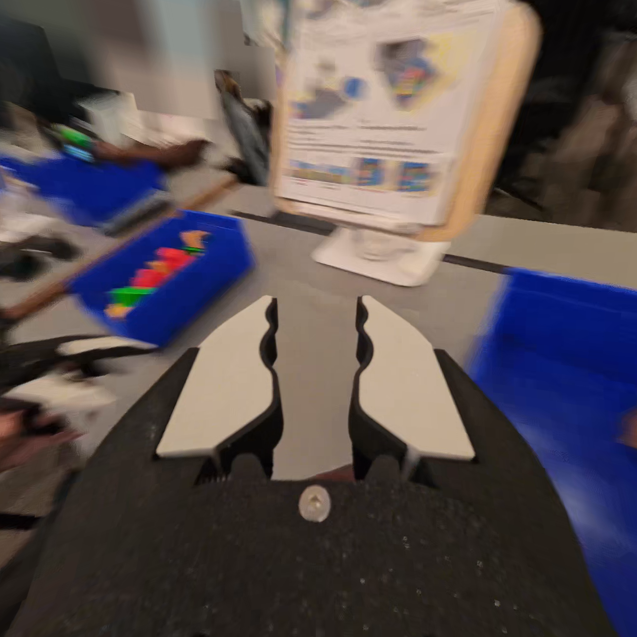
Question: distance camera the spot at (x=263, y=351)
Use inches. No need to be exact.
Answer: It's 4 inches away.

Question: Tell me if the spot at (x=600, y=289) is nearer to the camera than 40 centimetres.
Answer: yes

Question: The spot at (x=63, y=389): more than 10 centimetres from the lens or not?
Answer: yes

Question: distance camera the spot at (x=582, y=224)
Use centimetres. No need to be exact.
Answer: About 153 centimetres.

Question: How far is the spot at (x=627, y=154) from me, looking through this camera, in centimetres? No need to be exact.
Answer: The spot at (x=627, y=154) sits about 187 centimetres away.

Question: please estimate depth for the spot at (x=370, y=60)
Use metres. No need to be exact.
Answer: Somewhere near 0.34 metres.

